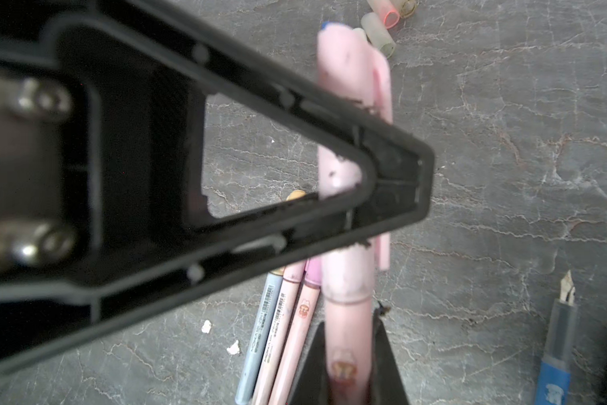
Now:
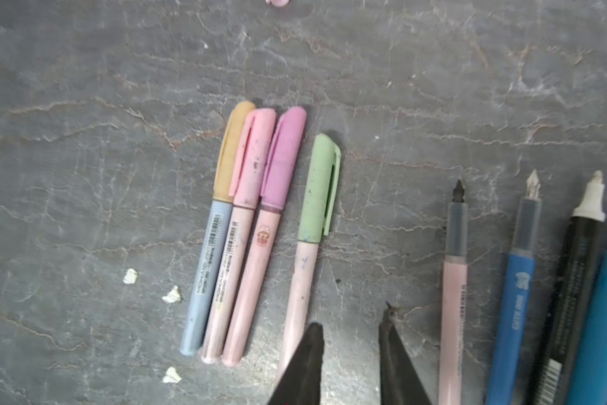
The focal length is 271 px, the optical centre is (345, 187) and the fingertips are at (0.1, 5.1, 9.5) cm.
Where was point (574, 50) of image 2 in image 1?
out of view
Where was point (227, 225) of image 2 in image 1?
[277, 295]
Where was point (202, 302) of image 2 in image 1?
[254, 360]
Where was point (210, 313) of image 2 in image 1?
[259, 371]
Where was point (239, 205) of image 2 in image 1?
[287, 279]
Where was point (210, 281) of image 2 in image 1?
[261, 343]
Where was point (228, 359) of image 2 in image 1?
out of view
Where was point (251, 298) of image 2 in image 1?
[292, 364]
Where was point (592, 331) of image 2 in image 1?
out of view
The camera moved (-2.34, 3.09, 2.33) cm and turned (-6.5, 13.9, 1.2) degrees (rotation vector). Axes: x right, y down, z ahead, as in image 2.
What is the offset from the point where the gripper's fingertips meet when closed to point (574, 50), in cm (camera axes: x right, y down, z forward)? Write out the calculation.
In image 1: out of view, so can't triangulate
Depth by eye ≈ 17.0 cm
Right of the camera ≈ 14.4 cm
Down from the camera ≈ -8.0 cm
From the fingertips = (right, down, depth) − fingertips = (14.4, -8.0, 17.0) − (0.1, 5.1, 9.5) = (14.3, -13.1, 7.5) cm
Between the fingers? no
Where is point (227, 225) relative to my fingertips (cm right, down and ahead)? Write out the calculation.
In image 1: (277, 295)
Lens distortion: small, but non-square pixels can throw off triangulation
Depth by eye ≈ 15.8 cm
Right of the camera = (x − centre x) × depth / focal length = (227 − 345) × 15.8 / 271 = -6.9 cm
Down from the camera = (y − centre y) × depth / focal length = (225 − 187) × 15.8 / 271 = 2.2 cm
From the fingertips = (right, down, depth) − fingertips = (-6.9, 2.2, 15.8) − (0.1, 5.1, 9.5) = (-7.0, -2.9, 6.3) cm
Between the fingers? no
